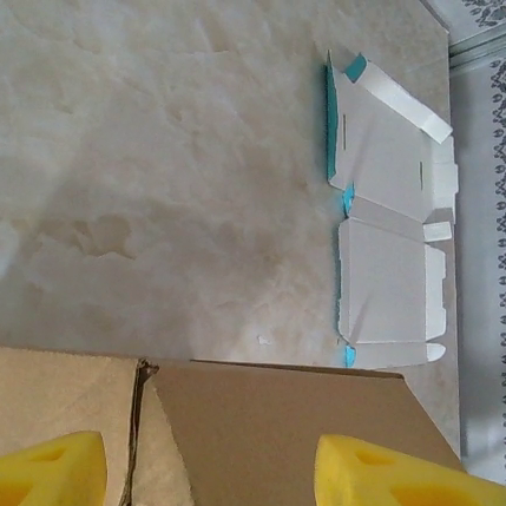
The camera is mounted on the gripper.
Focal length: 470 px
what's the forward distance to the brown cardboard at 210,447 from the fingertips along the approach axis 2.1 centimeters
